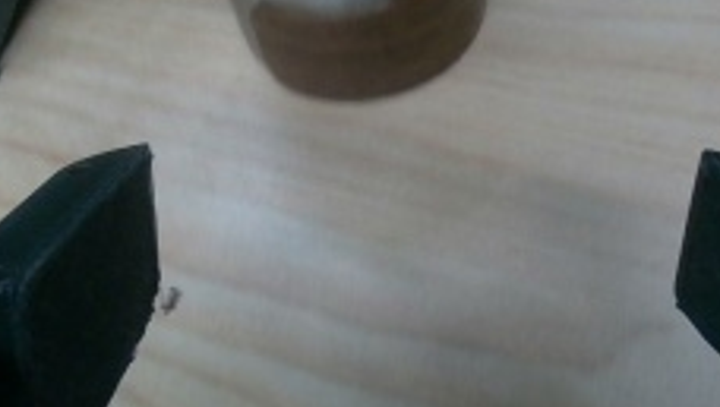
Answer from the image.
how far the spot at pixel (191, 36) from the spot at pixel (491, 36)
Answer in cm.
8 cm
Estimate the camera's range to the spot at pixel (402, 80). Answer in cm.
16 cm
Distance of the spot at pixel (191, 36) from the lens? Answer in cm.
18 cm
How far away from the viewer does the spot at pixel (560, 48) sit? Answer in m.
0.17 m
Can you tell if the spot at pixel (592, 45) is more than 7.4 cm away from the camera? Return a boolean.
true
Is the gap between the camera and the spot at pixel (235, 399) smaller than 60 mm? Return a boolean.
false
